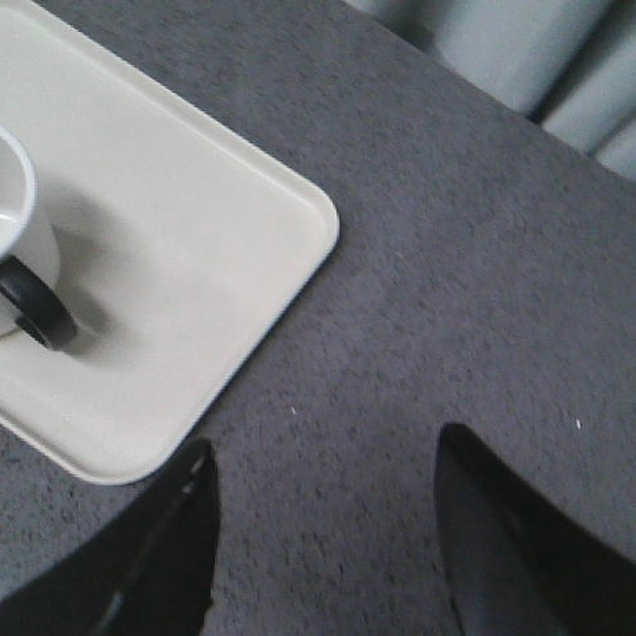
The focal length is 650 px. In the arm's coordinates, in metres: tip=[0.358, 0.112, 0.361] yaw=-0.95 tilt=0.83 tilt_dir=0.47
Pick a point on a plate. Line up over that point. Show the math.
Plate: pixel (207, 225)
Where the gripper would land: (265, 579)
Gap right in the image ~ -0.041 m
Gap up in the image ~ 0.201 m
Image right, in the arm's axes = (cos(yaw), sin(yaw)) = (cos(-0.95), sin(-0.95)) = (0.582, -0.813)
Image up, in the arm's axes = (-sin(yaw), cos(yaw)) = (0.813, 0.582)
Move = gap right * image right + gap up * image up = -0.041 * (0.582, -0.813) + 0.201 * (0.813, 0.582) = (0.140, 0.150) m
New position = tip + move = (0.358, 0.112) + (0.140, 0.150) = (0.498, 0.262) m
Distance to move = sqrt(0.140**2 + 0.150**2) = 0.205 m
Lined up to begin with (within 0.02 m)? 0.205 >= 0.02, so no
